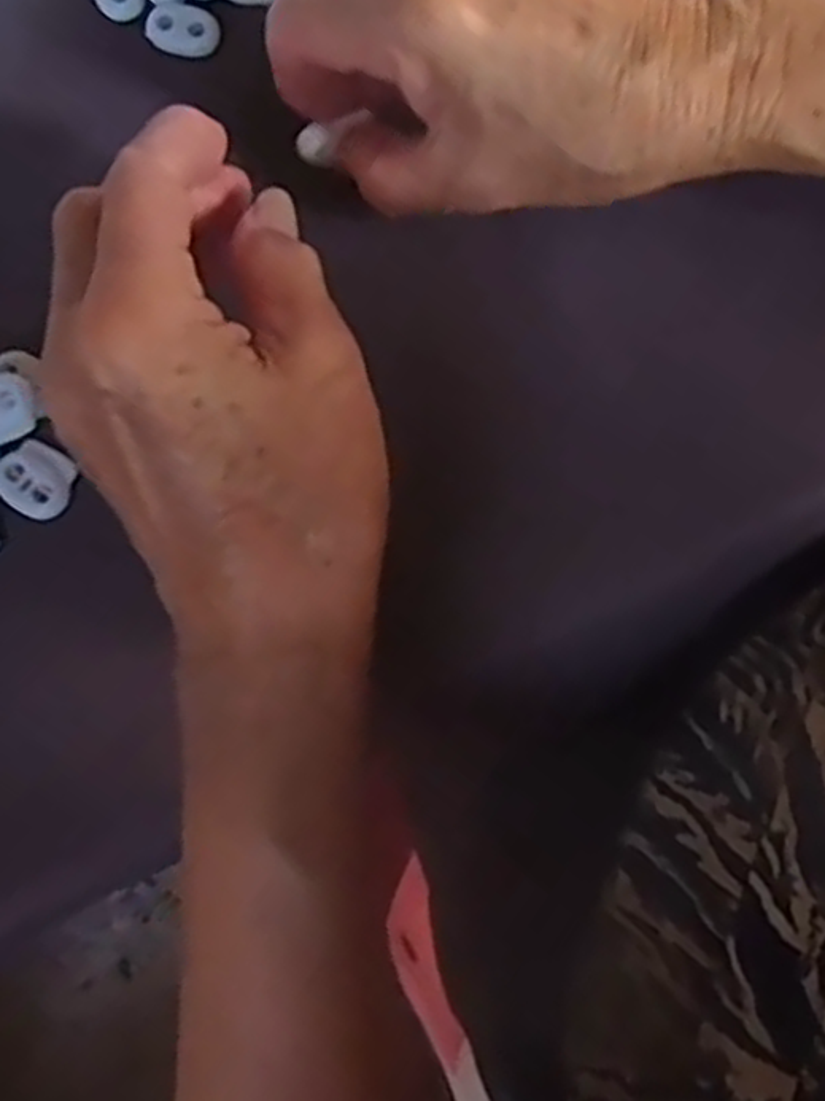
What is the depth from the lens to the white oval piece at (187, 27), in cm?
32.2
